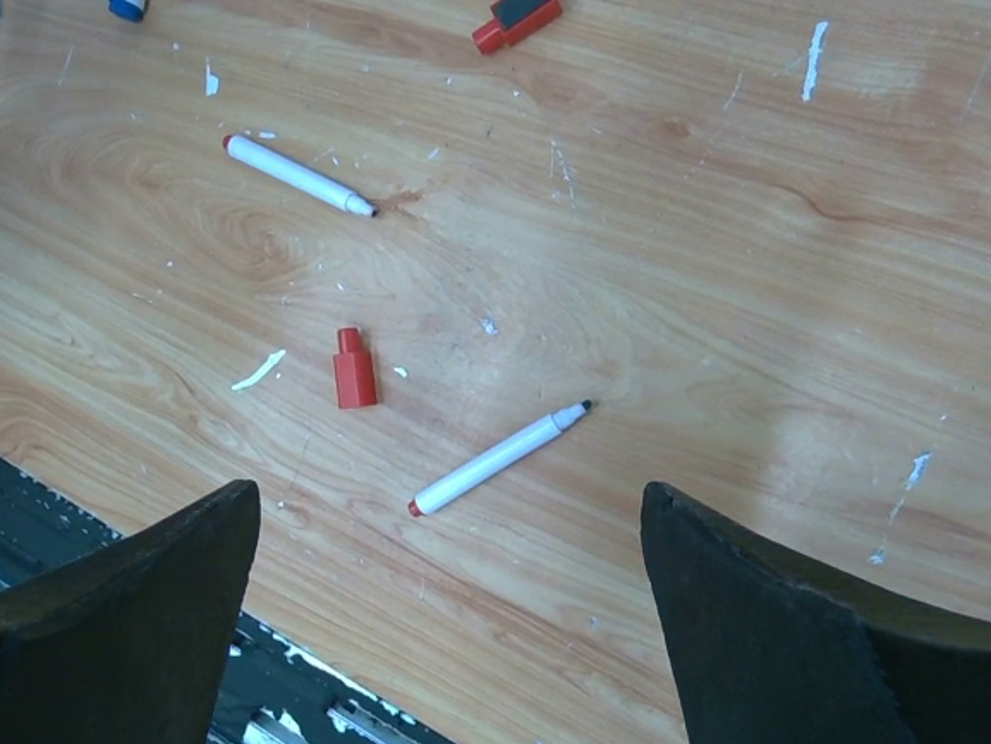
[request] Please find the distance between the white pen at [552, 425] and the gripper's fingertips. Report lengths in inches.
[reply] Approx. 4.5 in
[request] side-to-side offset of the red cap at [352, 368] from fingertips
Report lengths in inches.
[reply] 1.4 in to the left
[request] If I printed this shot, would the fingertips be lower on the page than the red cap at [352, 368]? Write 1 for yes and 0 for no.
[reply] 1
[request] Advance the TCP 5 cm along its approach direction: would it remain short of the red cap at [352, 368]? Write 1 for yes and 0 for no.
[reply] 1
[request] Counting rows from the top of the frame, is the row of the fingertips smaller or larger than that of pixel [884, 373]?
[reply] Larger
